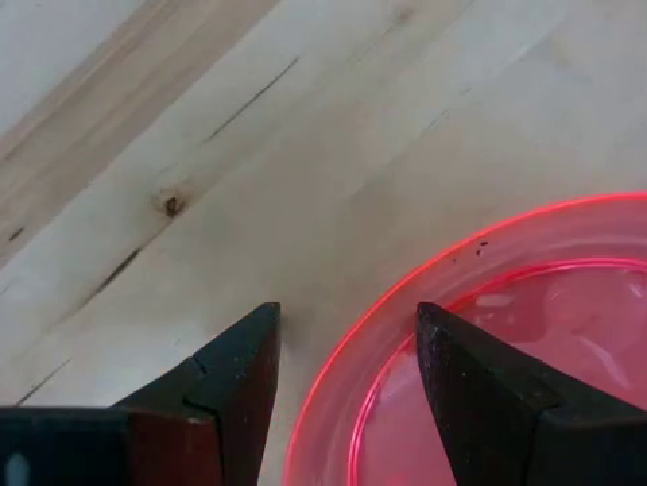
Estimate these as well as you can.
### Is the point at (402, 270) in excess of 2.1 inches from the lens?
Yep

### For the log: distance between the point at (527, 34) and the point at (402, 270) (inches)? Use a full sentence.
The actual distance between the point at (527, 34) and the point at (402, 270) is close to 2.4 inches.

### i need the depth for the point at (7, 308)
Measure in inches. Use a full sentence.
The range from the camera to the point at (7, 308) is 4.3 inches.

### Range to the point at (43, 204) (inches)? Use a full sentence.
The point at (43, 204) is at a depth of 4.1 inches.

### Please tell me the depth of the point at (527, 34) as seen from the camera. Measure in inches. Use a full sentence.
Looking through the camera, the point at (527, 34) is about 3.9 inches away.

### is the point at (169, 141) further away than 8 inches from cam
Nope

